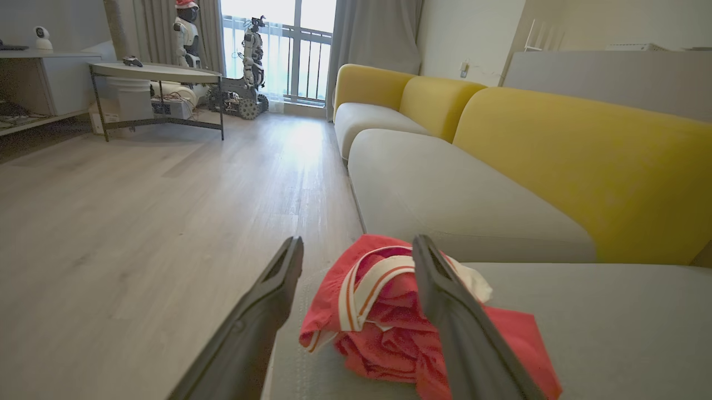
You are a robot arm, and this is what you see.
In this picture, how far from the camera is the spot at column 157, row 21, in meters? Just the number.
2.61
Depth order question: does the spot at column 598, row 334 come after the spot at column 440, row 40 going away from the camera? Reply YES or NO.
NO
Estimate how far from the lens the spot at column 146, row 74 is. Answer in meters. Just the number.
1.64
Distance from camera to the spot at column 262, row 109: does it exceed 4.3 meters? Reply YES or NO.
NO
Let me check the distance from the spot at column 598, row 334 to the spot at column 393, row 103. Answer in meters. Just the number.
2.50
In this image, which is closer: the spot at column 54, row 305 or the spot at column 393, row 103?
spot at column 54, row 305
